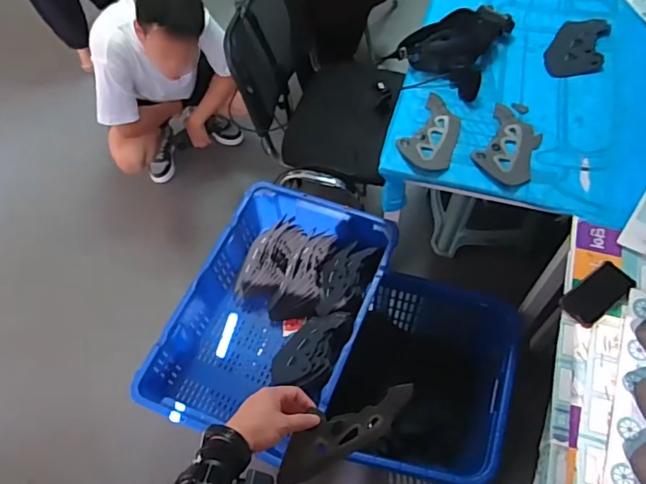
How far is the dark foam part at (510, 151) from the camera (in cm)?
112.6
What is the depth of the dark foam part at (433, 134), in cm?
115.1
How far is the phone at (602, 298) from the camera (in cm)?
95.0
